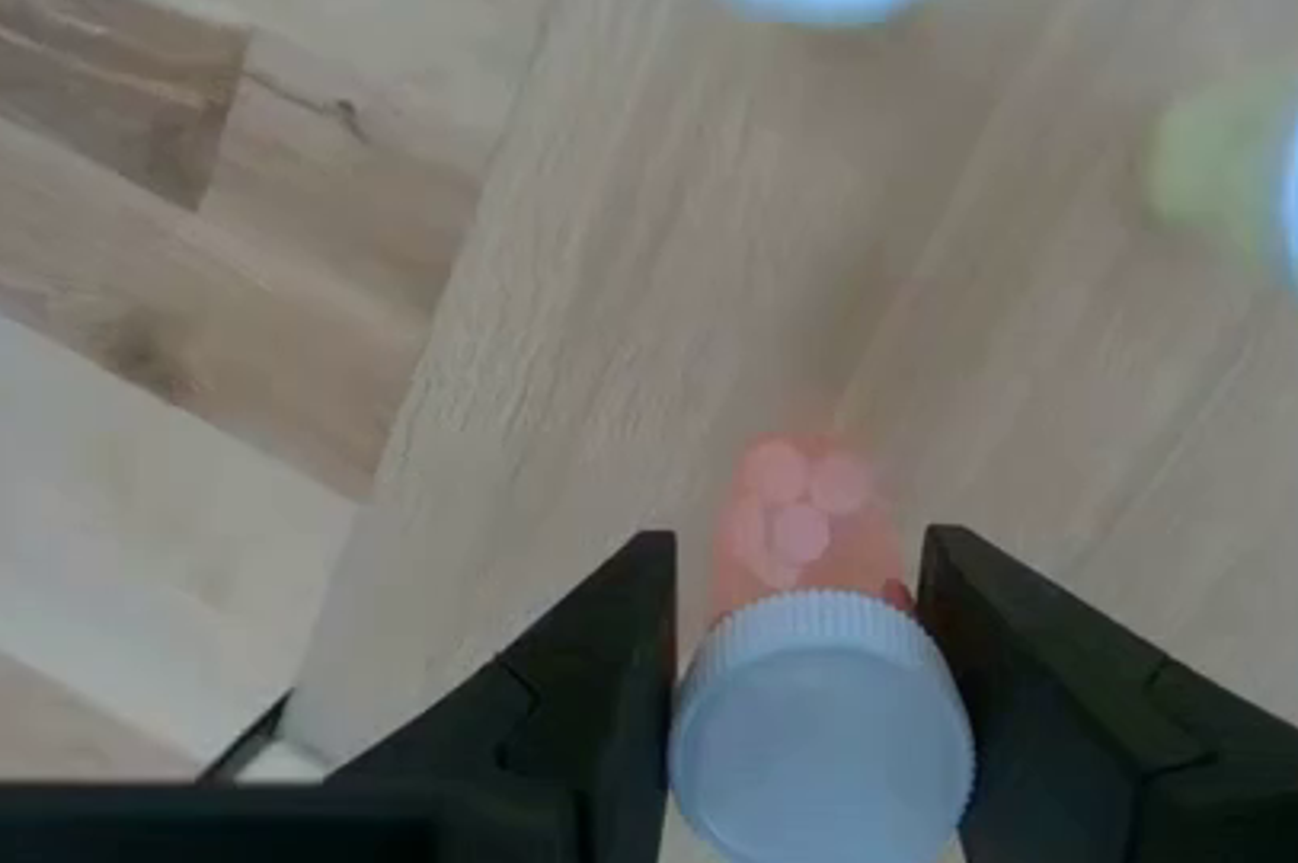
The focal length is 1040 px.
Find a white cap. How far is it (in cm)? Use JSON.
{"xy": [820, 749], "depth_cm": 8.6}
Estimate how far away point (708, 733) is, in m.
0.086
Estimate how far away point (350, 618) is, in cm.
18.3
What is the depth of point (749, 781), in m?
0.087
